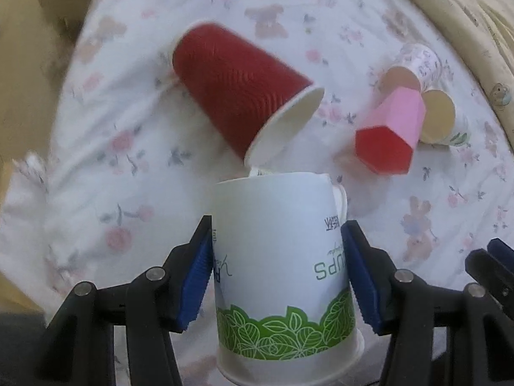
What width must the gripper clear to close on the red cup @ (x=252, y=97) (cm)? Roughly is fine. Approximately 7 centimeters.
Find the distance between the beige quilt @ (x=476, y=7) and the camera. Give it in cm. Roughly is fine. Around 42 centimeters.
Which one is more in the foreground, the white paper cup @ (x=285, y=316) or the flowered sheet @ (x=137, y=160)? Pretty sure it's the white paper cup.
